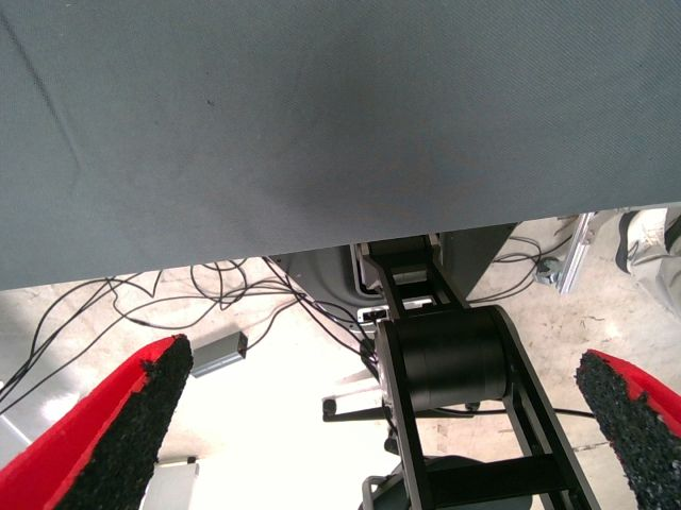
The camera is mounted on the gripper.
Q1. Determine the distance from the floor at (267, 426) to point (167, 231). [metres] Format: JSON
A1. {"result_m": 1.642}

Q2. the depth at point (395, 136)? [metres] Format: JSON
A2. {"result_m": 0.202}

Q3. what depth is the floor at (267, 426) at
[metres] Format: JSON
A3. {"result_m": 1.687}

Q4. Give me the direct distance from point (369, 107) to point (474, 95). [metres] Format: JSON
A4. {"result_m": 0.050}

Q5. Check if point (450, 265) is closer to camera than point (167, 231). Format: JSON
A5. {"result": false}

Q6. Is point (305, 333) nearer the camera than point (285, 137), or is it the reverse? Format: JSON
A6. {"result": "point (285, 137)"}

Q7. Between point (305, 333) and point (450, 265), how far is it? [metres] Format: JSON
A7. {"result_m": 0.639}

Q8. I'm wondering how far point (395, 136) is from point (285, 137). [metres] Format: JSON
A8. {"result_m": 0.053}

